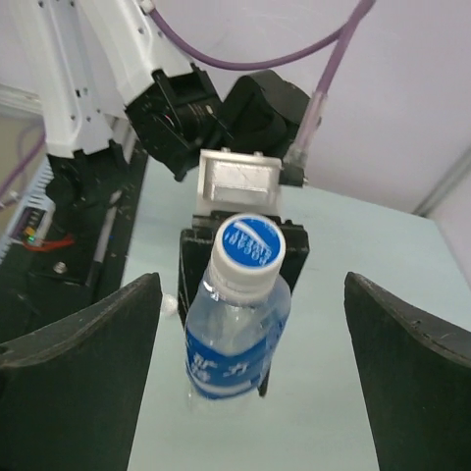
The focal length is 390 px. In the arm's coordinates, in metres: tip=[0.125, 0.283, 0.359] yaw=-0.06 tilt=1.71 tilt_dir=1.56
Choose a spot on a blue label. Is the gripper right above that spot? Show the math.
Blue label: at (251, 240)
Going straight down, the gripper lands at: (251, 280)
Error right in the image ~ -0.003 m
Error up in the image ~ 0.014 m
Image right, in the arm's axes = (cos(yaw), sin(yaw)) = (cos(-0.06), sin(-0.06)) = (0.998, -0.060)
Image up, in the arm's axes = (-sin(yaw), cos(yaw)) = (0.060, 0.998)
Move = error right * image right + error up * image up = -0.003 * (0.998, -0.060) + 0.014 * (0.060, 0.998) = (-0.002, 0.014) m
Goal = tip + move = (0.125, 0.283) + (-0.002, 0.014) = (0.123, 0.297) m
Distance to move = sqrt((-0.002)**2 + 0.014**2) = 0.014 m
Lined up (within 0.02 m)? 0.014 < 0.02, so yes
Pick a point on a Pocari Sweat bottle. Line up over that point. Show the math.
Pocari Sweat bottle: at (237, 313)
Going straight down, the gripper lands at: (251, 280)
Error right in the image ~ 0.006 m, after correcting for the viewing angle (in raw pixels, the point is left of the landing spot)
Error up in the image ~ 0.008 m, after correcting for the viewing angle (in raw pixels, the point is below the landing spot)
Image right, in the arm's axes = (cos(yaw), sin(yaw)) = (cos(-0.06), sin(-0.06)) = (0.998, -0.060)
Image up, in the arm's axes = (-sin(yaw), cos(yaw)) = (0.060, 0.998)
Move = error right * image right + error up * image up = 0.006 * (0.998, -0.060) + 0.008 * (0.060, 0.998) = (0.006, 0.008) m
Goal = tip + move = (0.125, 0.283) + (0.006, 0.008) = (0.131, 0.291) m
Distance to move = sqrt(0.006**2 + 0.008**2) = 0.010 m
Lined up before the move (within 0.02 m)? 0.010 < 0.02, so yes
